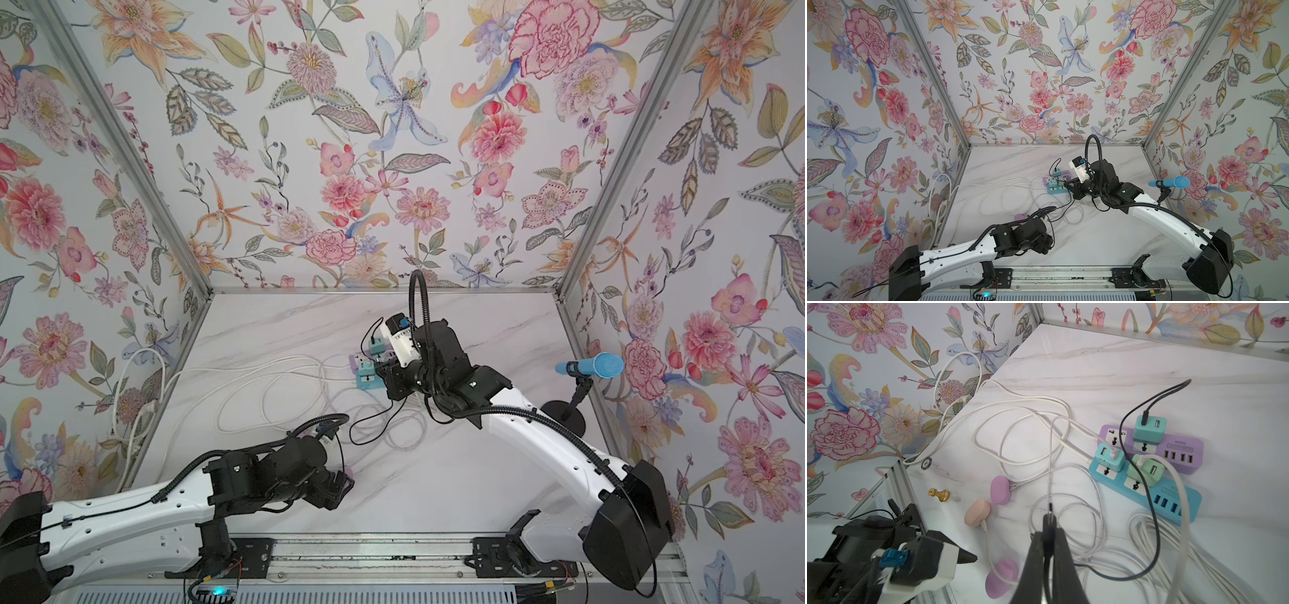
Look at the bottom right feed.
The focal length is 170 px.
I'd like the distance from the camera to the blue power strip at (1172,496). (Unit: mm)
about 249 mm
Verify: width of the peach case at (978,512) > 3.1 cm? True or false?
true
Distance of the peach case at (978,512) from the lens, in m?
about 0.367 m
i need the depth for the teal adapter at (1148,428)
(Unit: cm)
about 26.0 cm
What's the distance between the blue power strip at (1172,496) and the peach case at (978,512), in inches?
about 14.2 in
